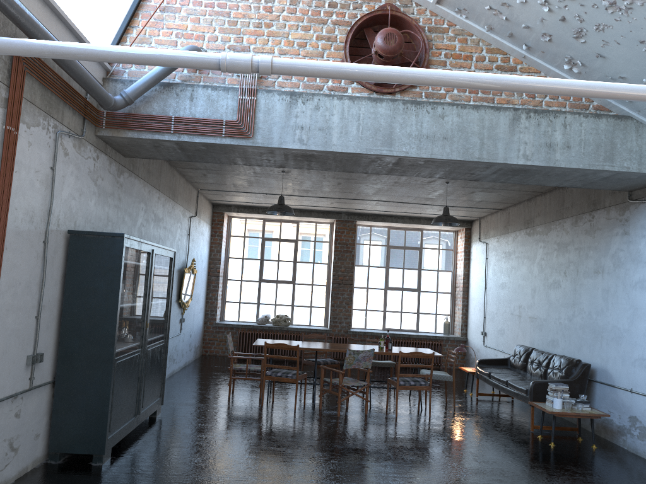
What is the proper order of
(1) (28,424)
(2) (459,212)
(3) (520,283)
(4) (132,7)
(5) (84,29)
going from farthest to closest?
(2) (459,212), (3) (520,283), (4) (132,7), (5) (84,29), (1) (28,424)

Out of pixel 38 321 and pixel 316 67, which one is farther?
pixel 38 321

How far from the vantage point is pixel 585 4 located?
5300 mm

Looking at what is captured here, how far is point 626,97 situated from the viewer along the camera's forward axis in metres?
3.23

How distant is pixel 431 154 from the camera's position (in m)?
6.41

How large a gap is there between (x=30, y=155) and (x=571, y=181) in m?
6.20

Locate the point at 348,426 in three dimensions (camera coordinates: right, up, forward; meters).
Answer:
(0.35, -2.53, 7.68)

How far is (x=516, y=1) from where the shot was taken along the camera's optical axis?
18.9ft

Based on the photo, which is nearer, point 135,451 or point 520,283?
point 135,451

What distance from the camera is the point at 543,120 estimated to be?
6494 millimetres

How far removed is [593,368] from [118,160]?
7.32 m

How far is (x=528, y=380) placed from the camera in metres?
9.03

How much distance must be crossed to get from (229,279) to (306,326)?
243cm

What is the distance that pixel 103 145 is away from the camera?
6.56 meters

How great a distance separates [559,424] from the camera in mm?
8612

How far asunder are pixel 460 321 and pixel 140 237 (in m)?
9.24

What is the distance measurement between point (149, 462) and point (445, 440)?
371 cm

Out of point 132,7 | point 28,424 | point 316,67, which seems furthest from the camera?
point 132,7

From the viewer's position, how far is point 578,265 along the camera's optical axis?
29.3 feet

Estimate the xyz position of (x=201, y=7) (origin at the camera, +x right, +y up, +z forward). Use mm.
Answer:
(-1423, 2753, 6554)

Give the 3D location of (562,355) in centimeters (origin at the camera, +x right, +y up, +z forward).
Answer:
(397, -188, 928)

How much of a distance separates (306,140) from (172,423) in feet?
13.2
